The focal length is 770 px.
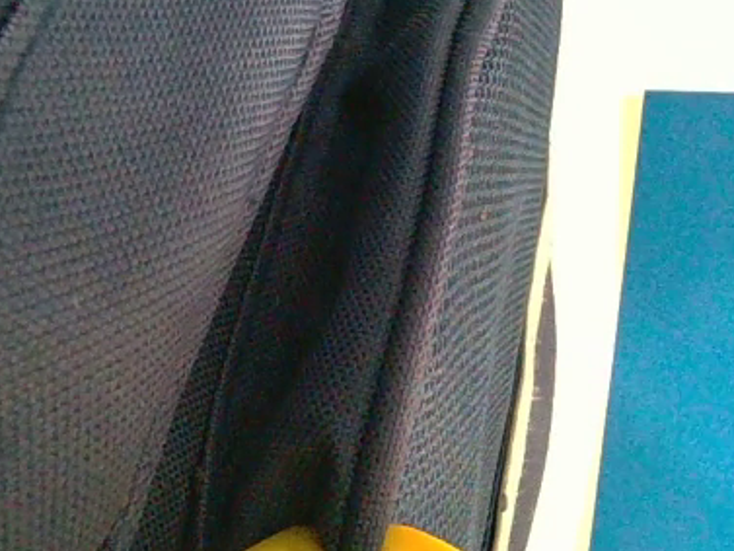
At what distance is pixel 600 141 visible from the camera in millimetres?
613

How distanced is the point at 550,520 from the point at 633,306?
0.660 feet

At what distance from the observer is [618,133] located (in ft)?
1.995

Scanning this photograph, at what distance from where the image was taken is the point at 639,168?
605 mm

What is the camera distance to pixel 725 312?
597 mm

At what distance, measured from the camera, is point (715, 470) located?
61.3cm

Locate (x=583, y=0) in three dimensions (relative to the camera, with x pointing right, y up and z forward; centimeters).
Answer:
(16.8, 21.4, 60.5)

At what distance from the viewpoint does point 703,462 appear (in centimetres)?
61.5

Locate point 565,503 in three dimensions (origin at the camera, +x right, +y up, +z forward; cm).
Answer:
(17.0, -19.6, 65.9)

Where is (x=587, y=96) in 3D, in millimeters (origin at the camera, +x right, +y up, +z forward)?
(174, 142, 612)

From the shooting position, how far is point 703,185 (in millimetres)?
591

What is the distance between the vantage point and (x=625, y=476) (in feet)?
2.094

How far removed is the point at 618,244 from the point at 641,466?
7.25 inches

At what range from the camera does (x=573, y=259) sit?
63.1cm

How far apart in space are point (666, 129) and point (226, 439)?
22.51 inches

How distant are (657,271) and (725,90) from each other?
0.144 m

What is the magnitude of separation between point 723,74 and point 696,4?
56mm
